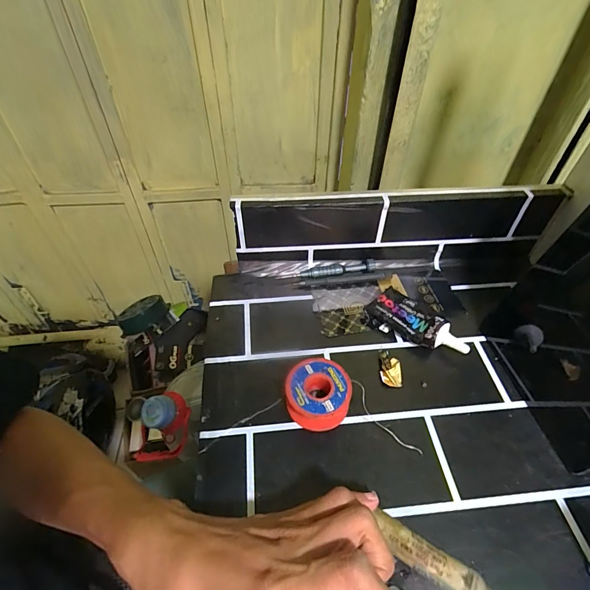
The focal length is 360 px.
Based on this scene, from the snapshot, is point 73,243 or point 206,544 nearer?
point 206,544

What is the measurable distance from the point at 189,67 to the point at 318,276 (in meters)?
0.643

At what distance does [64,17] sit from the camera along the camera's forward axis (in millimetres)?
654

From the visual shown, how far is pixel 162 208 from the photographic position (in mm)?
984

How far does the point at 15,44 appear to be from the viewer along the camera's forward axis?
686 millimetres

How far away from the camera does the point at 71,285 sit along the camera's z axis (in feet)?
3.769

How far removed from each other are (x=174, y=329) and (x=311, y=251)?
32.32 inches

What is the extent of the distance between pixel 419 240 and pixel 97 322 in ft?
3.940

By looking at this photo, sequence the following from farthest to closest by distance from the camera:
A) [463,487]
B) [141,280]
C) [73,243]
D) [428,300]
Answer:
[141,280]
[73,243]
[428,300]
[463,487]

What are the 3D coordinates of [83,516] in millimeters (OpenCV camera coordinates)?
(-139, 146, 238)

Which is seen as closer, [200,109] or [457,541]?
[457,541]

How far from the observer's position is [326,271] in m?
0.410

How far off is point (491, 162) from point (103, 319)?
125.2cm

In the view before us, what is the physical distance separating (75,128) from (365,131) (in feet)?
2.101

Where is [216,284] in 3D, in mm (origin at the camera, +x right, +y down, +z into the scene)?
(-90, -13, 417)

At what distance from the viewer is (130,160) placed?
870 millimetres

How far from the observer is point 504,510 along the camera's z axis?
0.859ft

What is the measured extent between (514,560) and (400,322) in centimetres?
19.6

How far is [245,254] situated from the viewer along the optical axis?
0.405 meters

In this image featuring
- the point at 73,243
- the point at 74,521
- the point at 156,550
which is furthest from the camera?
the point at 73,243

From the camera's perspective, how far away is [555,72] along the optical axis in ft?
2.262

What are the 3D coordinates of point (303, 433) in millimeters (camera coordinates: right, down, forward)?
(7, 115, 299)
